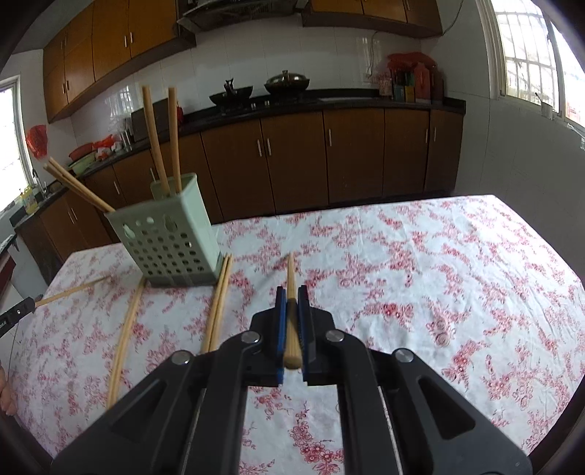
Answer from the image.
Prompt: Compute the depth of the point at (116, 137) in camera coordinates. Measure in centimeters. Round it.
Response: about 145 cm

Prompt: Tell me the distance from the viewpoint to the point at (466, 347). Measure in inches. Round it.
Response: about 7 in

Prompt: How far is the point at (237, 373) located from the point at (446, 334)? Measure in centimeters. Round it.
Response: about 24 cm

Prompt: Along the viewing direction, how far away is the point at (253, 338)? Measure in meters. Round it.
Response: about 0.08 m

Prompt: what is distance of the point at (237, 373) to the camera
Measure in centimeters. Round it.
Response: about 6 cm

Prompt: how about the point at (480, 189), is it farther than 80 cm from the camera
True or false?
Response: true

